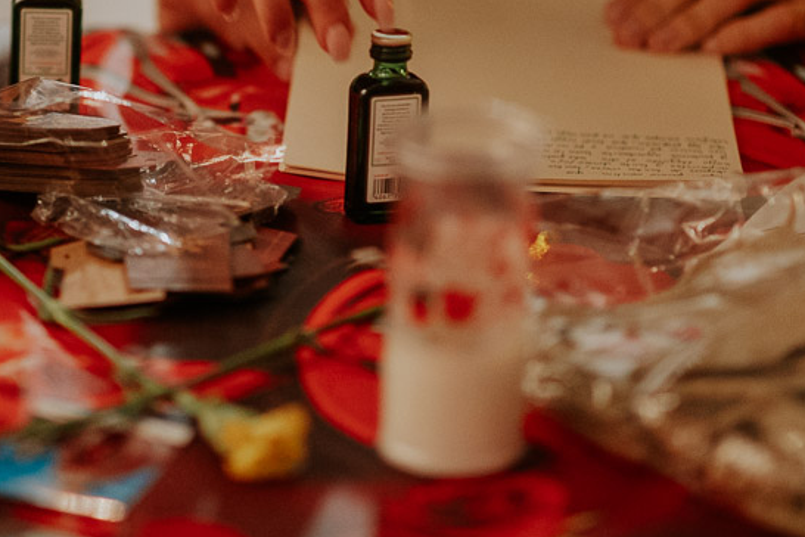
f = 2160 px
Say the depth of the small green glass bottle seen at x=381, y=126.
97.7 cm
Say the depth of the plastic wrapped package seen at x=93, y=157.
98.9 cm
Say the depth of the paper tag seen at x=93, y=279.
90.5 cm
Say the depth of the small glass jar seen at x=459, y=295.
78.9 cm
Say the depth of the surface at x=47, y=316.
88.5 cm
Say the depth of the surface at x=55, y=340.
87.3 cm
